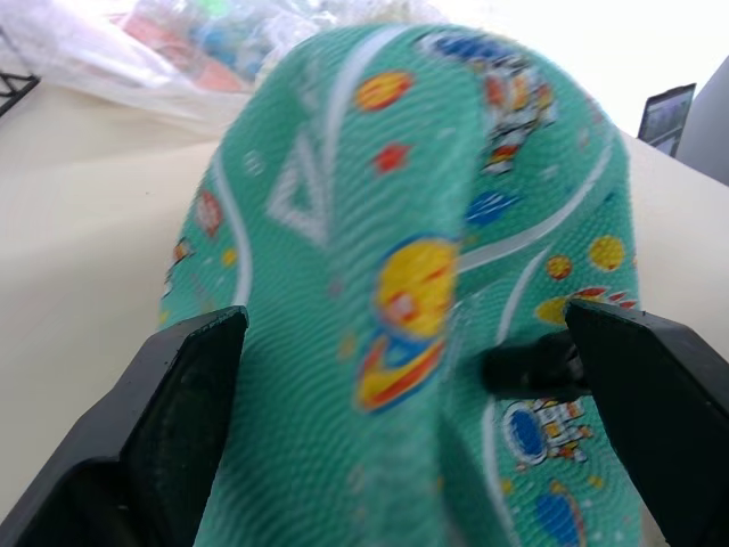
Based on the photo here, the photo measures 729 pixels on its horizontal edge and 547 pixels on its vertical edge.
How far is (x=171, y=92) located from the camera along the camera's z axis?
1.120 feet

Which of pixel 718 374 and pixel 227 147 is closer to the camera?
pixel 718 374

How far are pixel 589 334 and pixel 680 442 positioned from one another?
0.098 feet

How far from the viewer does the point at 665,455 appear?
6.9 cm

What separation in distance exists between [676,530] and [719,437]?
0.059ft

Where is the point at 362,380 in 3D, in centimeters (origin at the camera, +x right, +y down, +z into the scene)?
(0.0, 1.6, 7.0)

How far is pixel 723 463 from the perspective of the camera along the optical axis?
0.060 meters

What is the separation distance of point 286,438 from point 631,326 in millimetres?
64

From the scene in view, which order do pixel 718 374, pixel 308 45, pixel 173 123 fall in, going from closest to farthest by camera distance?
pixel 718 374
pixel 308 45
pixel 173 123

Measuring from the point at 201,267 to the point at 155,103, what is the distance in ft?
0.913

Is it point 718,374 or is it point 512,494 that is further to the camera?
point 512,494

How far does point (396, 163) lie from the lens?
7.2 centimetres

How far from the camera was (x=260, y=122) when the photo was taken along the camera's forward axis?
0.368 feet

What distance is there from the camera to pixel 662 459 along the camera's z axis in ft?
0.231

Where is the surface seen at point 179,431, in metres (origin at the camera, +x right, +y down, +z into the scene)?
(-0.026, 0.022, 0.065)

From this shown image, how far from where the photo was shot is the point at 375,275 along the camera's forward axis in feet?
0.228

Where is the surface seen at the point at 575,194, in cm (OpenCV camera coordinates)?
(5.4, -2.1, 11.3)

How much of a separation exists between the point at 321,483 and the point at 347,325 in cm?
2.6

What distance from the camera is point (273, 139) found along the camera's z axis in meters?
0.109

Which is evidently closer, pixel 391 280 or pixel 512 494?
pixel 391 280

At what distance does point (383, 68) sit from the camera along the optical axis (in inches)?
3.19

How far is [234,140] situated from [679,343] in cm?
10.7

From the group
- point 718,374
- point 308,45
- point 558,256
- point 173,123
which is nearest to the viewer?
point 718,374
